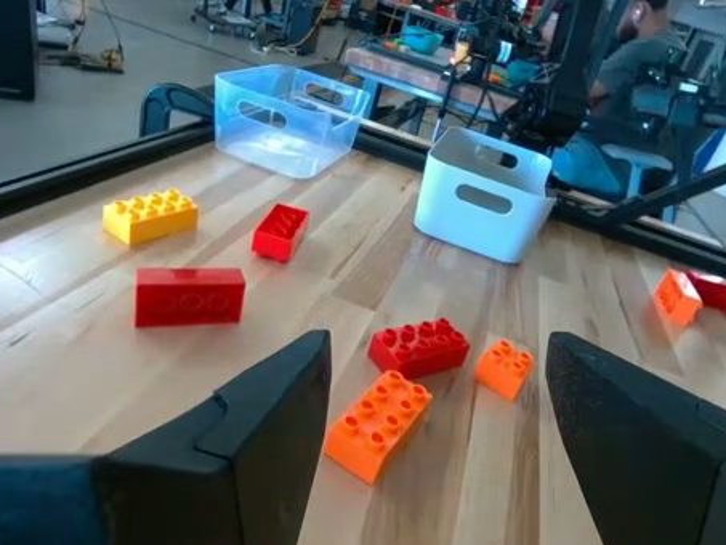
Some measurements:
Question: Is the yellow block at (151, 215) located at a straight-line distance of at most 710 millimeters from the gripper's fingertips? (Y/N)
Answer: Y.

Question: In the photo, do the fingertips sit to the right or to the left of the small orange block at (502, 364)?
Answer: left

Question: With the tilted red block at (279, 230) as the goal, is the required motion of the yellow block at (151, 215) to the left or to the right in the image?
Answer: right

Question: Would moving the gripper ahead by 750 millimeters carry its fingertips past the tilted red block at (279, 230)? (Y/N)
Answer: Y.

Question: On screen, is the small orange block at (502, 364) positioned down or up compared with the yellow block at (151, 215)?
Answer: down

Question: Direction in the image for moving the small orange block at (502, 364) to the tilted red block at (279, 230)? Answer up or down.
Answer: up

